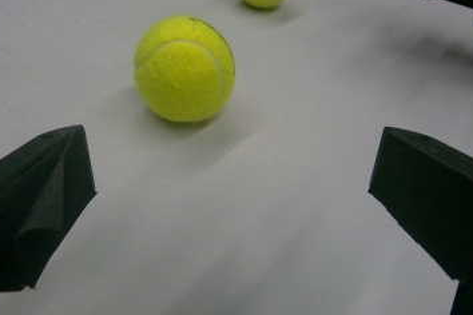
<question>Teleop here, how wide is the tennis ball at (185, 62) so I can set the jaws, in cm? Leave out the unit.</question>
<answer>6.0</answer>
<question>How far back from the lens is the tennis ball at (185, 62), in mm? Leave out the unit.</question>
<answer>161</answer>
